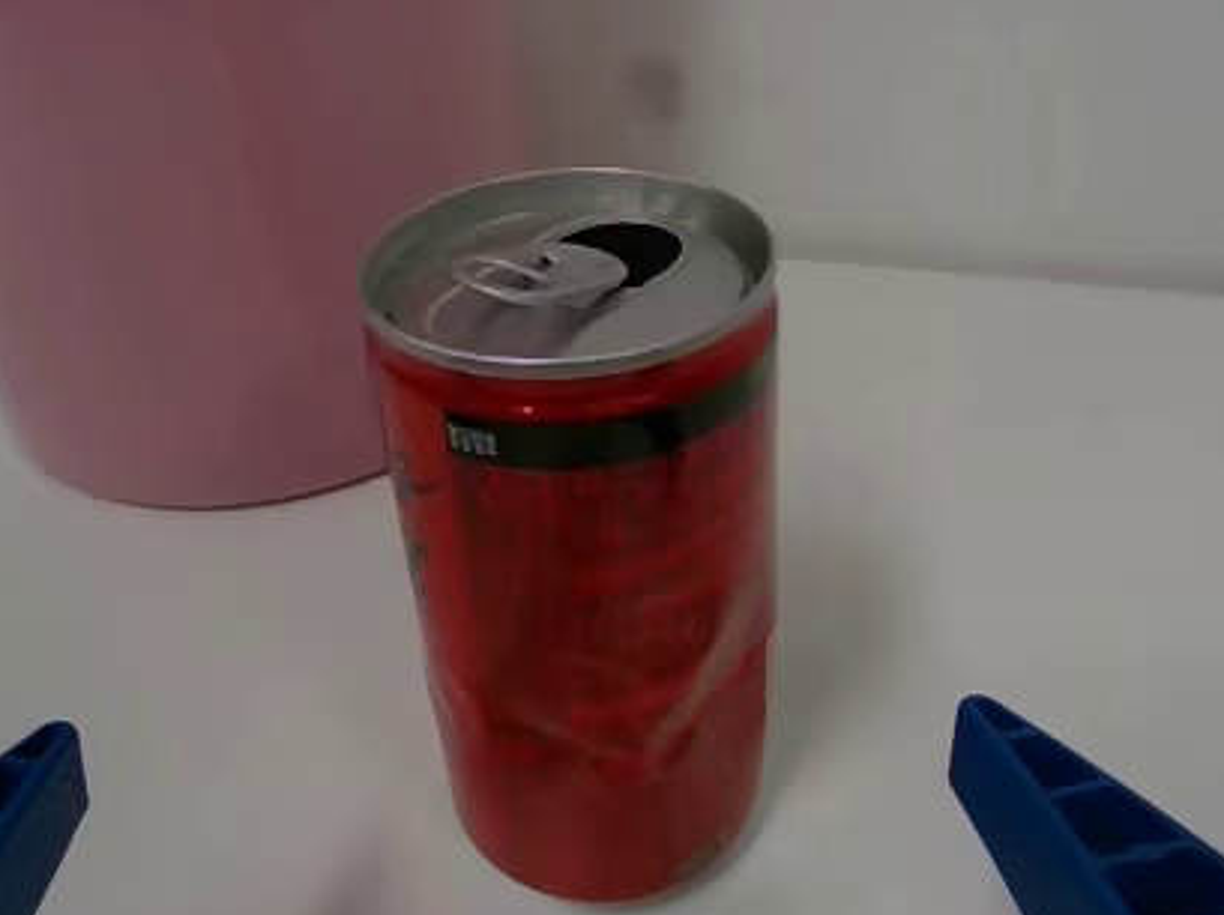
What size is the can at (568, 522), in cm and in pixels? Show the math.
True size: about 11.1 cm
Opposite edges: (568, 171), (568, 898)
Size in pixels = 898 - 171 = 727 px
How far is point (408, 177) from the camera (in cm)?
25.6
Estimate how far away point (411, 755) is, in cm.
21.3
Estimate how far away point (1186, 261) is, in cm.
32.2
